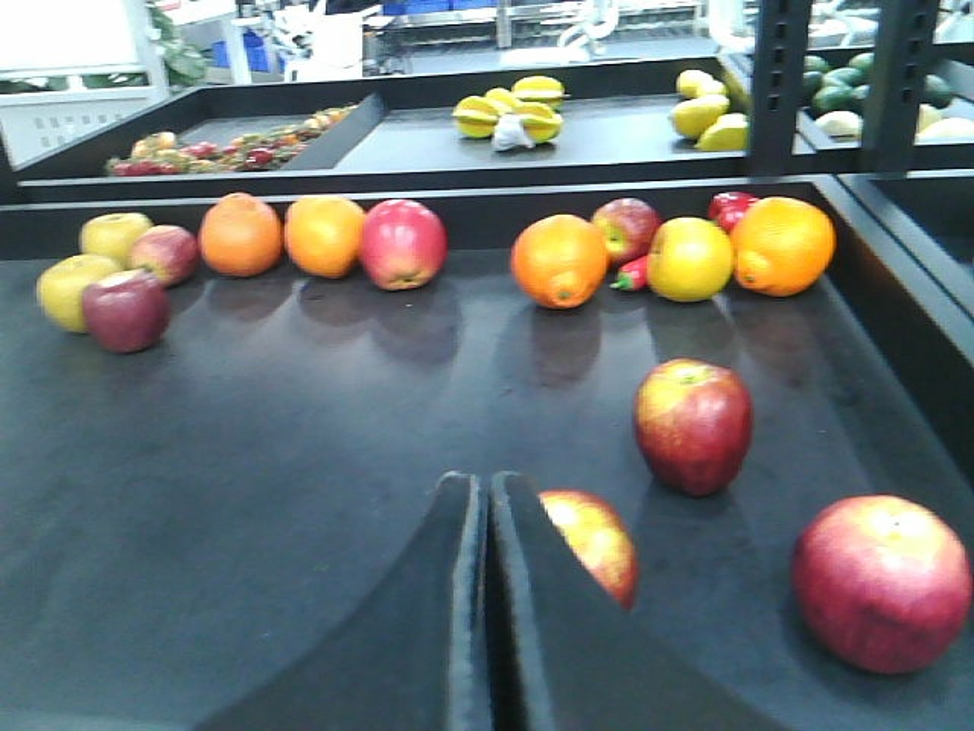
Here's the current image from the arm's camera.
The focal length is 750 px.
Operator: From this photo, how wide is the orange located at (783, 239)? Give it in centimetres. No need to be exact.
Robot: 9 cm
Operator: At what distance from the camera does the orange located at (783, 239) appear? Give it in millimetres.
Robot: 711 mm
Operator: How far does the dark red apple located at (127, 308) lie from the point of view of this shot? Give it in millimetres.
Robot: 727 mm
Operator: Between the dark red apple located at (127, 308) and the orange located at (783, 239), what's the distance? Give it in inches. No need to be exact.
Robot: 25 in
